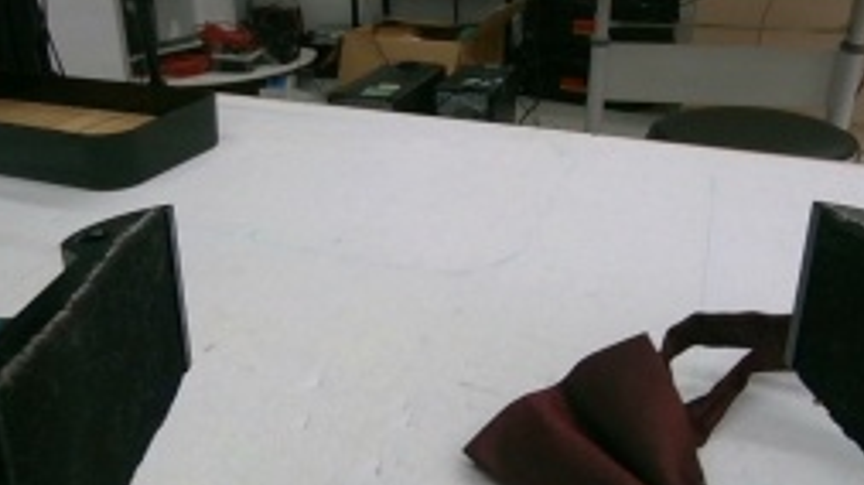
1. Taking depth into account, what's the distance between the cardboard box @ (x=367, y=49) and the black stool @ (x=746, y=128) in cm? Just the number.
179.7
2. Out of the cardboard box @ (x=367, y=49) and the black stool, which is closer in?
black stool
